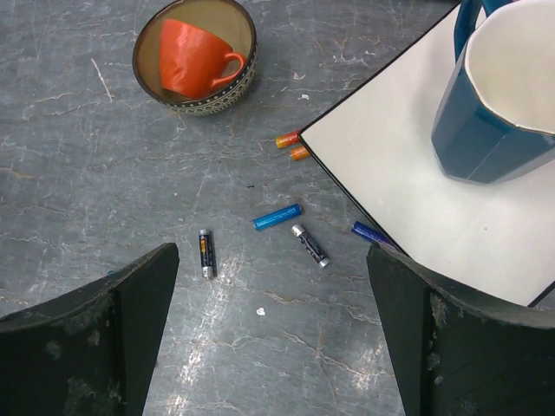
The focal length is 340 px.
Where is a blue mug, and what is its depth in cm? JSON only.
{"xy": [490, 113], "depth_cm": 17.2}
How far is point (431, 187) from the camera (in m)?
0.277
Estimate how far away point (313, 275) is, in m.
0.283
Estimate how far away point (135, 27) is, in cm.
38.8
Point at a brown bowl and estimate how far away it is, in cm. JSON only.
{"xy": [227, 94], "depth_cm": 28.3}
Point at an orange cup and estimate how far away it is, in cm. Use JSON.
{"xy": [186, 56], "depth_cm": 28.5}
